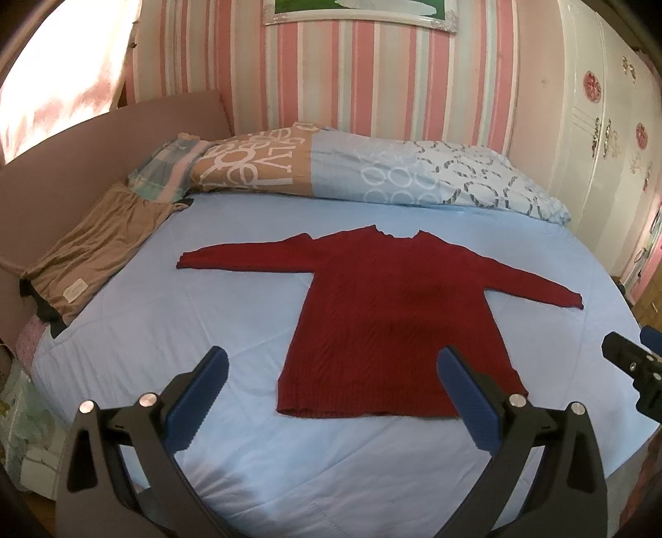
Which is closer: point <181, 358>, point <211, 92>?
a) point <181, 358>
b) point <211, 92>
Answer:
a)
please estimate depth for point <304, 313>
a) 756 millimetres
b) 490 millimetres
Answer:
b)
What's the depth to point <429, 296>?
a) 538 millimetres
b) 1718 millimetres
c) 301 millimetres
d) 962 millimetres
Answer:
a)
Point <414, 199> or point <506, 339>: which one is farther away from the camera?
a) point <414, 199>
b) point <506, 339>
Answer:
a)
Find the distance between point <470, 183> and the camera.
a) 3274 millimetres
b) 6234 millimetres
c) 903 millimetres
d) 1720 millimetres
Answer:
c)
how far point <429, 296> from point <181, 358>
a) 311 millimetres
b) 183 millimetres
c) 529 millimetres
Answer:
c)
